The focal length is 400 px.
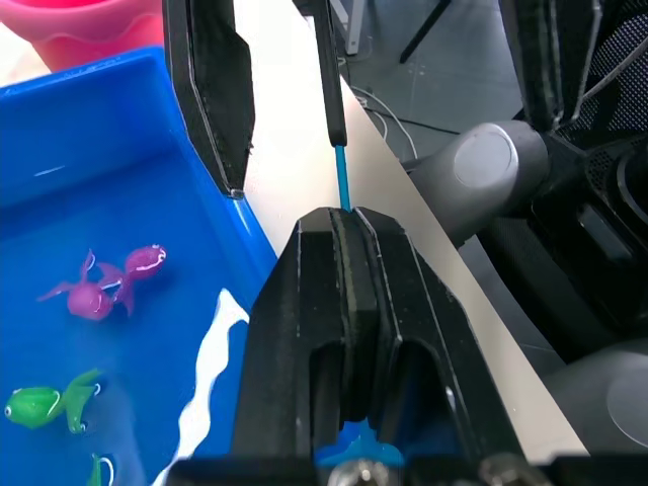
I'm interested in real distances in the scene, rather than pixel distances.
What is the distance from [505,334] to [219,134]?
22.2 centimetres

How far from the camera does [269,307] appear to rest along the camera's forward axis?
0.062m

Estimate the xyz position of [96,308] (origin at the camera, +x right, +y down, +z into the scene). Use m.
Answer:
(-0.115, 0.034, 0.202)

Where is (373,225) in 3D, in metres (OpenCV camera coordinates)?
(0.010, -0.003, 0.076)

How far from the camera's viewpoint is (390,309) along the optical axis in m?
0.060

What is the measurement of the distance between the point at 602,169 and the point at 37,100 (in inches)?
16.67

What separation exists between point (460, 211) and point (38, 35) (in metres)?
0.386

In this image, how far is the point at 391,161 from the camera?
0.335 metres

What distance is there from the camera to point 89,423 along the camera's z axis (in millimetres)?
187

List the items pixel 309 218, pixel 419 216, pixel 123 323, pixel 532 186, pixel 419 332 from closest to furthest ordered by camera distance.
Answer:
pixel 419 332 → pixel 309 218 → pixel 123 323 → pixel 419 216 → pixel 532 186

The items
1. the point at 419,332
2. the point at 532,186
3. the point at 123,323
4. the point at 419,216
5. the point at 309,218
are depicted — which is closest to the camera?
the point at 419,332

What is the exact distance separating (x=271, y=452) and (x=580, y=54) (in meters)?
0.097

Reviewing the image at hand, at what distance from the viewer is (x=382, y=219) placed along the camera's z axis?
7.8 cm

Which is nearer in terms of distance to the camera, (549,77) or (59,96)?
(549,77)

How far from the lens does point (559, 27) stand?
78mm

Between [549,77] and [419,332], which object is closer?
[419,332]

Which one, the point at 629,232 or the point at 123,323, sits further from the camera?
the point at 629,232

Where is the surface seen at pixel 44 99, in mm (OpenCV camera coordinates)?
(-149, -76, 212)

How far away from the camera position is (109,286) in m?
0.214

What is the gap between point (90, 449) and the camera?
0.595 ft

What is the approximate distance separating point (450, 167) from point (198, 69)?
373 millimetres

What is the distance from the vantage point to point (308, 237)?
0.236 ft
